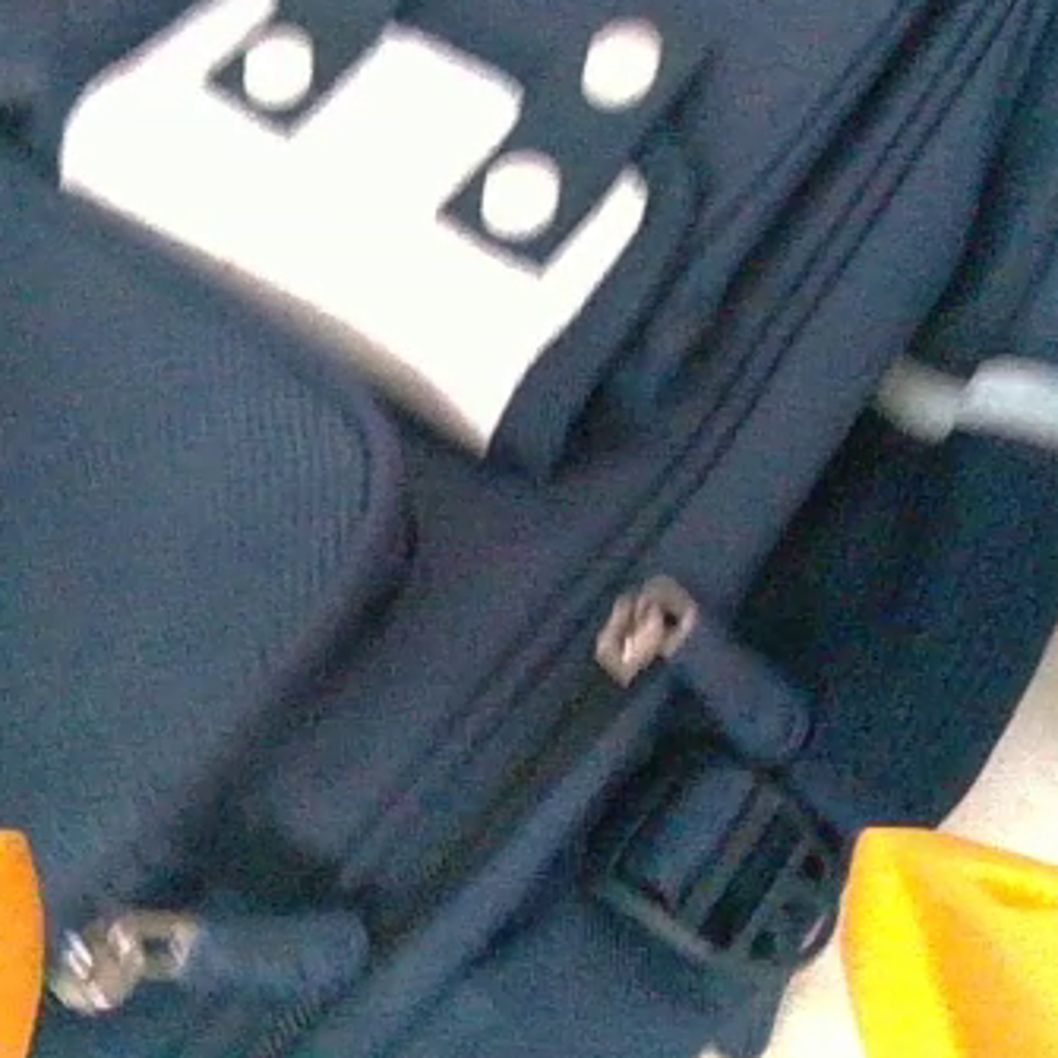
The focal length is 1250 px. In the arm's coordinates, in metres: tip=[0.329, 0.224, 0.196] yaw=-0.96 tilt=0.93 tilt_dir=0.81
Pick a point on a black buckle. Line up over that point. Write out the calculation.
Black buckle: pixel (721, 866)
Going straight down, the gripper lands at: (635, 965)
Gap right in the image ≈ 0.016 m
Gap up in the image ≈ 0.014 m
Image right, in the arm's axes = (cos(yaw), sin(yaw)) = (cos(-0.96), sin(-0.96)) = (0.574, -0.819)
Image up, in the arm's axes = (-sin(yaw), cos(yaw)) = (0.819, 0.574)
Move = gap right × image right + gap up × image up = 0.016 × (0.574, -0.819) + 0.014 × (0.819, 0.574) = (0.021, -0.005) m
Target = tip + move = (0.329, 0.224) + (0.021, -0.005) = (0.350, 0.219) m
Length of the move = √(0.021² + (-0.005)²) = 0.022 m
Lined up already (within 0.02 m)? 0.022 ≥ 0.02, so no
